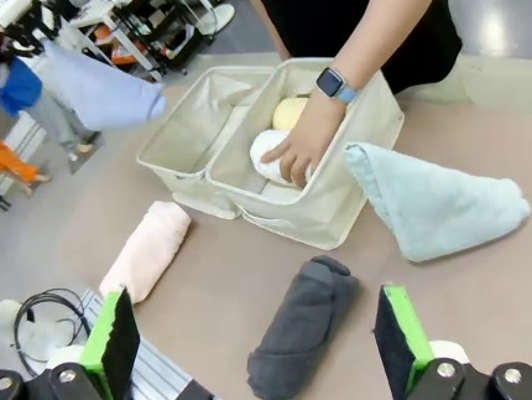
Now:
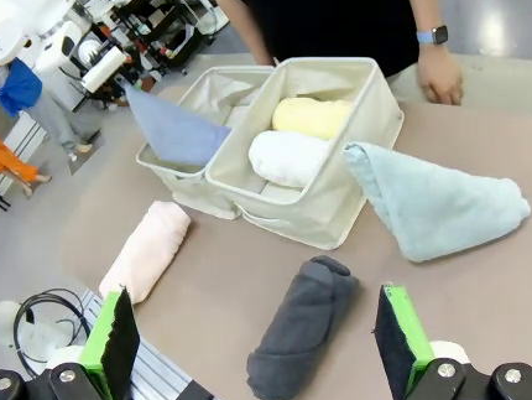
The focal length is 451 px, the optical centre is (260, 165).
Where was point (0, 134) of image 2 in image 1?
[0, 134]
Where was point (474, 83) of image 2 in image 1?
[474, 83]
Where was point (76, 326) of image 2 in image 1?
[76, 325]
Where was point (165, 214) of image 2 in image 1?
[165, 214]
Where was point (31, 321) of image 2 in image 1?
[32, 320]
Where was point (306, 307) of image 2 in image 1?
[306, 307]
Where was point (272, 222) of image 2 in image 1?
[273, 222]
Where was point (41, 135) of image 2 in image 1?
[41, 135]
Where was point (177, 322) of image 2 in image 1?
[177, 322]
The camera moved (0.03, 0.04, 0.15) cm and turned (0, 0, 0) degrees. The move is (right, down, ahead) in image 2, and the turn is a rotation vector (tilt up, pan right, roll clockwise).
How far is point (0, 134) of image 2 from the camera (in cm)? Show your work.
Match in image 1: (0, 134)
Lens distortion: too large to triangulate
Depth ≈ 382.3 cm
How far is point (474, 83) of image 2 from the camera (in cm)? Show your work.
Match in image 1: (474, 83)
Lens distortion: too large to triangulate
Depth ≈ 183.6 cm
